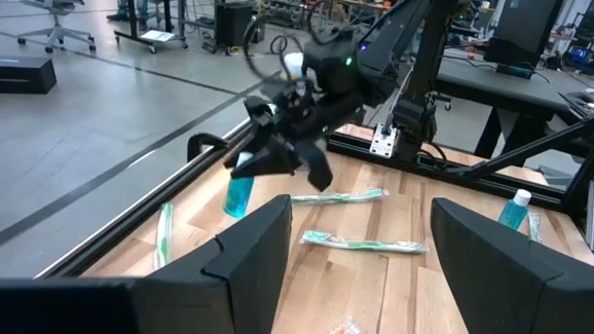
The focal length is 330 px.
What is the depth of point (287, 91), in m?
0.399
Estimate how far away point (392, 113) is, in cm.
71.5
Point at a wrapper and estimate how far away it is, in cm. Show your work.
Pixel: (313, 236)
Edges: (303, 236), (425, 250)
Span in pixels = √((425 − 303)² + (250 − 236)²) = 123 px
True span ≈ 19.5 cm
Depth = focal length × true span / span in pixels = 330 × 19.5 / 123 = 52.3 cm
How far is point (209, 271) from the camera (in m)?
0.061
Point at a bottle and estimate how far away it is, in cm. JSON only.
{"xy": [515, 211], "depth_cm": 57.6}
